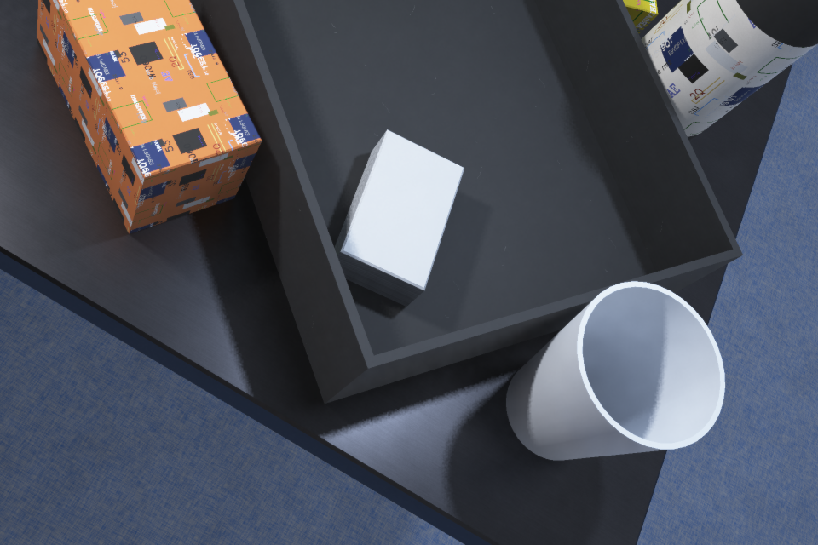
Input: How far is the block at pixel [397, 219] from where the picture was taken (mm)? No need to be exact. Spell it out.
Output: Five hundred fifty millimetres
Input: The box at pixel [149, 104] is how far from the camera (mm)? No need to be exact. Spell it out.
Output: Four hundred seventy-five millimetres
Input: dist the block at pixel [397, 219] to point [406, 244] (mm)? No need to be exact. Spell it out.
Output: Sixteen millimetres
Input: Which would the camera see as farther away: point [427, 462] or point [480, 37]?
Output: Point [480, 37]
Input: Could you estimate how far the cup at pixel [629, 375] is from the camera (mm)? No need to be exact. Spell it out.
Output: Five hundred sixty-two millimetres
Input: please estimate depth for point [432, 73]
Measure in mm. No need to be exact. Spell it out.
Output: Six hundred thirty-six millimetres
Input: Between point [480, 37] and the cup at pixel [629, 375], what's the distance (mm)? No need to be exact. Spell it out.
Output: Two hundred fifty-nine millimetres
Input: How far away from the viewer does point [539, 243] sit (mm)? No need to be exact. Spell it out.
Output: Six hundred nineteen millimetres
